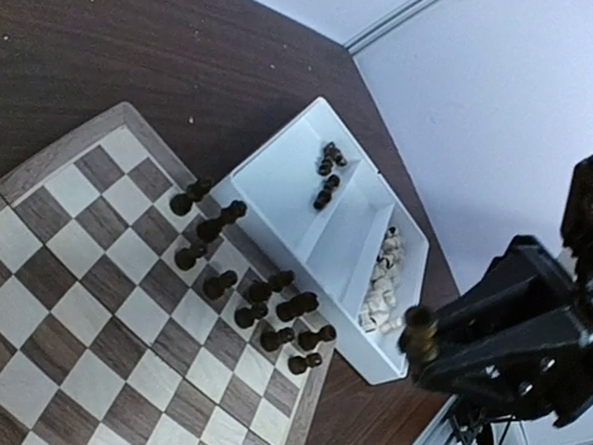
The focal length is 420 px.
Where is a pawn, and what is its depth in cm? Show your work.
Pixel: (309, 340)
Edges: (298, 344), (335, 331)
Span in pixels = sqrt((335 - 298)**2 + (344 - 331)**2) = 39 px
Physical span ~ 3.5 cm
Distance from the camera = focal length * physical span / span in pixels = 420 * 3.5 / 39 = 37.7 cm
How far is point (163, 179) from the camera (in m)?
0.299
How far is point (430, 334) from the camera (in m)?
0.177
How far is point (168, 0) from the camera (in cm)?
40.5
